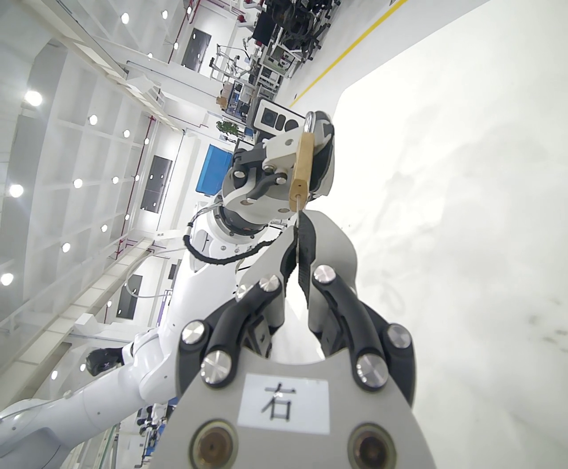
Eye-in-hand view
Q1. Which is the far one, point column 115, row 184 or point column 283, row 37?
[A] point column 115, row 184
[B] point column 283, row 37
A1. [A] point column 115, row 184

Q2. Which is the far one, point column 448, row 344 or point column 259, row 76?
[A] point column 259, row 76
[B] point column 448, row 344
A2. [A] point column 259, row 76

Q3. Which is the far one, point column 136, row 152 or point column 68, row 137?
[A] point column 68, row 137
[B] point column 136, row 152
A3. [B] point column 136, row 152

Q4. what depth is point column 179, row 18 at
[A] 4.96 meters
[B] 2.28 meters
[C] 10.77 meters
A4. [A] 4.96 meters

